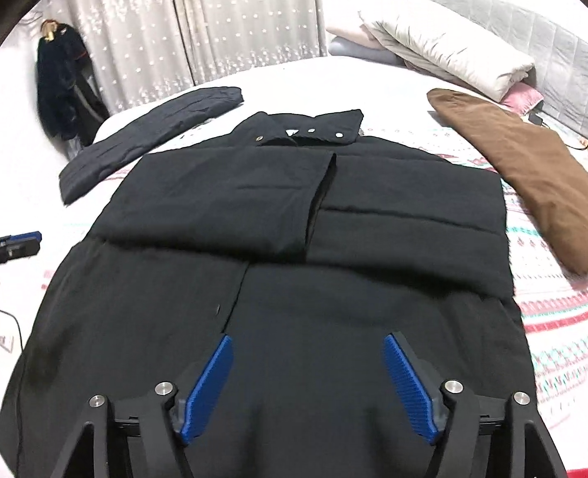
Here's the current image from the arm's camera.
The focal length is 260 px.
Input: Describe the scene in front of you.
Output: A large black garment lies partly folded on a bed with a white patterned sheet, with a long folded black piece to its left and a brown fabric strip to its right. Pillows are at the far end, and patterned curtains and a dark hanging garment are in the background. Two grippers with blue pads reach in from the bottom of the view.
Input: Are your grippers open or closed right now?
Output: Both are open
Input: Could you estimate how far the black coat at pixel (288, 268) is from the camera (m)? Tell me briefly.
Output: Around 0.243 m.
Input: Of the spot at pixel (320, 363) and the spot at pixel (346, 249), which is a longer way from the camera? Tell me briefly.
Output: The spot at pixel (346, 249) is further.
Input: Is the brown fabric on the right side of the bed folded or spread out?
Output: Folded into a long strip
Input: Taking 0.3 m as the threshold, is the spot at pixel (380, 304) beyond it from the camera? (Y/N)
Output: N.
